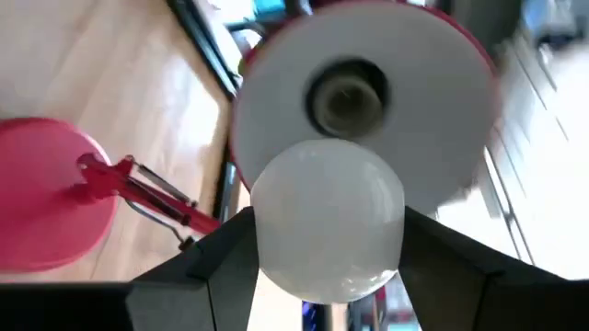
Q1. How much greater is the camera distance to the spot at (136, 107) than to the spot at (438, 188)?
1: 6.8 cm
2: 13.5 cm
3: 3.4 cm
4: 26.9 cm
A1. 4: 26.9 cm

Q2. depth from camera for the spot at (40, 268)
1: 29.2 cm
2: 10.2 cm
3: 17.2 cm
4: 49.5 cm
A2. 1: 29.2 cm

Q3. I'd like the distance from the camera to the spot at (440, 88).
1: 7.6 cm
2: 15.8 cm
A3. 2: 15.8 cm

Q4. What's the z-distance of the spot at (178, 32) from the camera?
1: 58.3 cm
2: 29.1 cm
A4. 1: 58.3 cm

